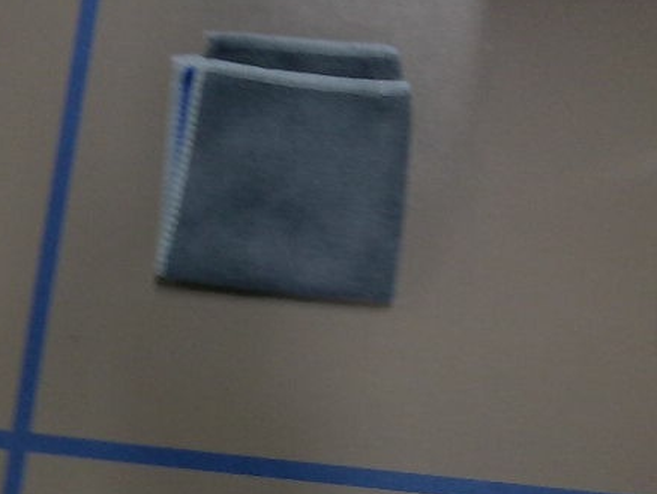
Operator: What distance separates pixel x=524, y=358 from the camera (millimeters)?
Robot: Around 366 millimeters.
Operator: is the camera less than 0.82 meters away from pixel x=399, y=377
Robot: Yes.
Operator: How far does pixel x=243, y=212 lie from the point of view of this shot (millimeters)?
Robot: Around 360 millimeters.
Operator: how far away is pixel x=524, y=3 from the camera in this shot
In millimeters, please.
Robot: Around 380 millimeters.
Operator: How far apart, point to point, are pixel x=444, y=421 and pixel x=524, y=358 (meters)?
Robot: Around 0.054 meters.
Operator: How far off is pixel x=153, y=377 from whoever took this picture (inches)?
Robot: Around 14.3 inches.
